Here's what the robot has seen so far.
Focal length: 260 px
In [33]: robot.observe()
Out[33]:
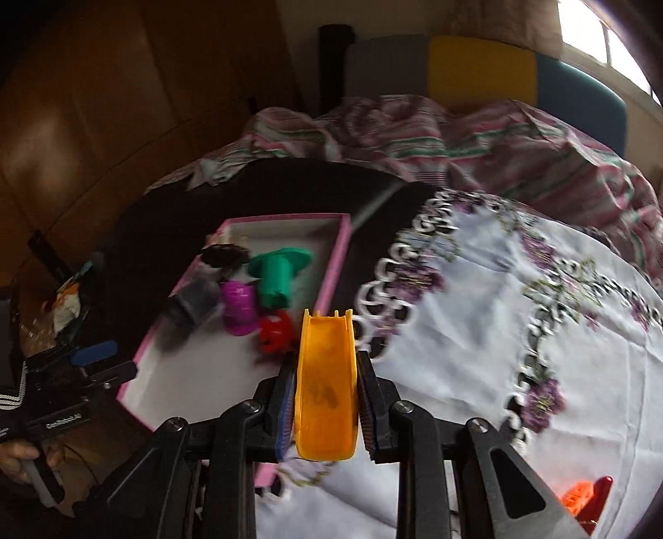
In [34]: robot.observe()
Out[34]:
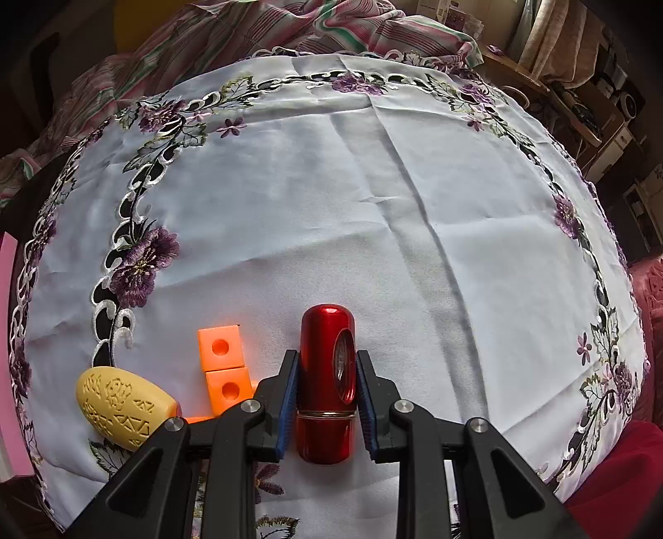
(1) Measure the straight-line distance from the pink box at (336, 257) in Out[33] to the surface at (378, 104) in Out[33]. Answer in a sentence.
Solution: They're about 72.3 cm apart.
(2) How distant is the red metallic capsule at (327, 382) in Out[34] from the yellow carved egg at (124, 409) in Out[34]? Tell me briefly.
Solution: Estimated: 10.2 cm.
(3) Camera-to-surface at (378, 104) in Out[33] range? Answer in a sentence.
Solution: It's about 66.5 cm away.
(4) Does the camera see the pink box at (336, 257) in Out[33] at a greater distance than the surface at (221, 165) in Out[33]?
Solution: nope
